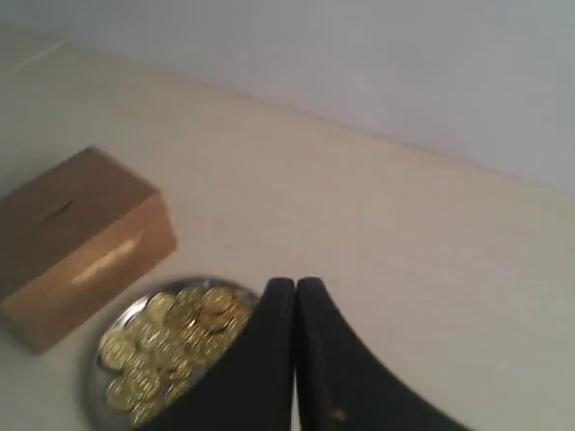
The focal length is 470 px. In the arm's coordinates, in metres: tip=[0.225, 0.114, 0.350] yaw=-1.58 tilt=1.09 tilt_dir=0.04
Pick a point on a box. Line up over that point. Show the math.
Box: pixel (76, 237)
Spot straight below the gripper: below the image
Offset right in the image ~ -0.247 m
Offset up in the image ~ 0.237 m
Image right, in the arm's axes = (cos(yaw), sin(yaw)) = (cos(-1.58), sin(-1.58)) = (-0.009, -1.000)
Image up, in the arm's axes = (-sin(yaw), cos(yaw)) = (1.000, -0.009)
Move = offset right * image right + offset up * image up = -0.247 * (-0.009, -1.000) + 0.237 * (1.000, -0.009) = (0.239, 0.245) m
New position = tip + move = (0.225, 0.114) + (0.239, 0.245) = (0.464, 0.359) m
Distance to move = sqrt(0.239**2 + 0.245**2) = 0.342 m
Lined up already (within 0.02 m)? 0.342 >= 0.02, so no
